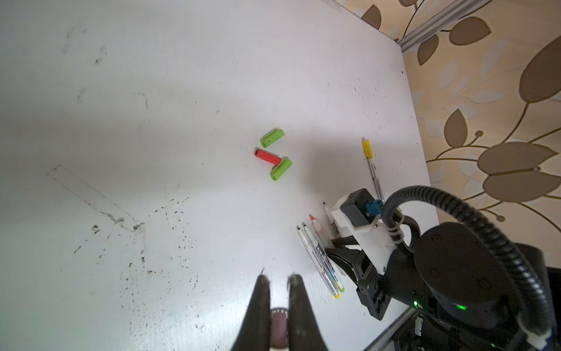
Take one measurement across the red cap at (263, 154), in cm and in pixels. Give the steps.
Actual size ≈ 4.2 cm
Opposite edges: (255, 151), (280, 162)
Size in the image = sqrt((280 - 255)^2 + (162 - 151)^2) = 27 px
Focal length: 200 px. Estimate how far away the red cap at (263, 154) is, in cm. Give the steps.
Depth = focal length * actual size / size in the image = 200 * 4.2 / 27 = 31.1 cm
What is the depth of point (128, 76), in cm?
21.4
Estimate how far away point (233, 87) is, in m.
0.283
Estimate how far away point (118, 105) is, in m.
0.205
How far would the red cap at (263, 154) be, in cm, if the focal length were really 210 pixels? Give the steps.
Depth = focal length * actual size / size in the image = 210 * 4.2 / 27 = 32.7 cm
